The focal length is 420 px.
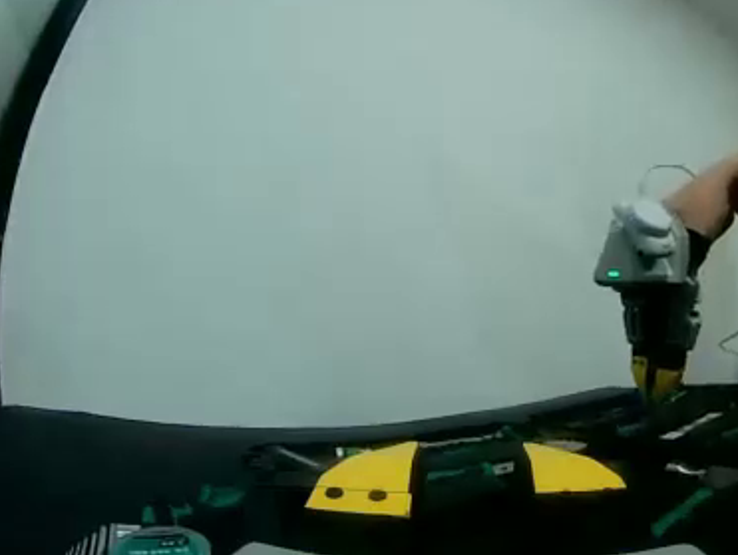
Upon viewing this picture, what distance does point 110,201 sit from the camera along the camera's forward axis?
600mm

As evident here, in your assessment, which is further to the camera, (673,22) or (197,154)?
(673,22)

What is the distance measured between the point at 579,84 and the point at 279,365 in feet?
3.162

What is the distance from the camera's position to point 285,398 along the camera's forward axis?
644 mm

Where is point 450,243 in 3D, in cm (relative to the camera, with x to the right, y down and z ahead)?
(14.7, -6.1, 75.1)

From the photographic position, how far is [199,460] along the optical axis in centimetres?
38.5

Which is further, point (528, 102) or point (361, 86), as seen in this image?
point (528, 102)

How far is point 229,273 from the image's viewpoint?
0.647 meters

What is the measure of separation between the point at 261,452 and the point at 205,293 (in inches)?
14.30

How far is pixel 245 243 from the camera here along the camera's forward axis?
0.660 metres

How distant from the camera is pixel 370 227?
717mm

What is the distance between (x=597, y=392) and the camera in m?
0.710

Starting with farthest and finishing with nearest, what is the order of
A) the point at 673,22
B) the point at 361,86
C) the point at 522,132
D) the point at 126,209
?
the point at 673,22
the point at 522,132
the point at 361,86
the point at 126,209

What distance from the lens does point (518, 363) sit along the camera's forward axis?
0.755 m

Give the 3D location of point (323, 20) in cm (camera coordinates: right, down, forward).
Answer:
(-12.0, -51.2, 74.2)

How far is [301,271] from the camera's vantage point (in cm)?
67.8

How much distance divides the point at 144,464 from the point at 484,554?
337mm

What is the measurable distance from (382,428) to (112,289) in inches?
18.75

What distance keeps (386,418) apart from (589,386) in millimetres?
452

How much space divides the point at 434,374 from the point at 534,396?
8.63 inches

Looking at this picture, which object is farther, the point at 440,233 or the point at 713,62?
the point at 713,62

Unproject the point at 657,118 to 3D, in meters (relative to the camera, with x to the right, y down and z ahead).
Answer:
(0.846, -0.488, 0.982)

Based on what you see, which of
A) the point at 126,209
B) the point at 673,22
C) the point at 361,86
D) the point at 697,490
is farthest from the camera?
the point at 673,22
